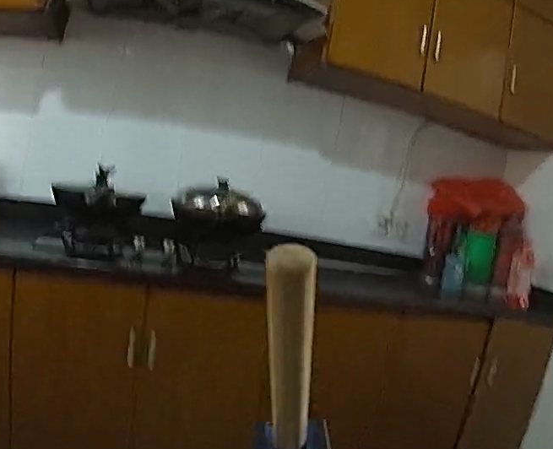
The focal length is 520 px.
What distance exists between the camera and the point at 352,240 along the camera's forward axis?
217.5 centimetres

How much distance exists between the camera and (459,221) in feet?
6.923

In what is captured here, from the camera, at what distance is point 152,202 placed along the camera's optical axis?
76.32 inches

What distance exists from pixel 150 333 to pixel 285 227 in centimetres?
84.2

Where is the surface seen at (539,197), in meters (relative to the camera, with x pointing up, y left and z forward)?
(0.158, -1.164, 2.111)

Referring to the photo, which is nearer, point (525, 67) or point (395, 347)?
point (395, 347)

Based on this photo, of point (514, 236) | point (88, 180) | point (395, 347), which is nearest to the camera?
point (395, 347)

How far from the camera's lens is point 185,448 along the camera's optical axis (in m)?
1.466

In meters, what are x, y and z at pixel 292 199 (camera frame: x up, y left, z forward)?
(0.101, -0.064, 2.090)

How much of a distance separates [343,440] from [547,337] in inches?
36.52

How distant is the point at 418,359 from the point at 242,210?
766mm

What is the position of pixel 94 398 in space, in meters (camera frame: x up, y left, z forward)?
(-0.490, 0.532, 1.376)

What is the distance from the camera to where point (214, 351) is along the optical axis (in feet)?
4.795

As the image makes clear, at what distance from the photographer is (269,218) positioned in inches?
81.49

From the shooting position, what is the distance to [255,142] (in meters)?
2.029

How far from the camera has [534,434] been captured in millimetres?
1826

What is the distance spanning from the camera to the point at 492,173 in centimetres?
234.6

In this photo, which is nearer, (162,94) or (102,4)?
(102,4)

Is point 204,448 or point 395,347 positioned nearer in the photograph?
point 204,448

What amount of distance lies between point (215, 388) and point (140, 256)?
1.483ft

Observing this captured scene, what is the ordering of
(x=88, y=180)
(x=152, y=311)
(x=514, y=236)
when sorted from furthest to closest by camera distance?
(x=514, y=236)
(x=88, y=180)
(x=152, y=311)

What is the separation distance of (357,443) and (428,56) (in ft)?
4.595

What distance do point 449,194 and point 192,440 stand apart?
144.6cm
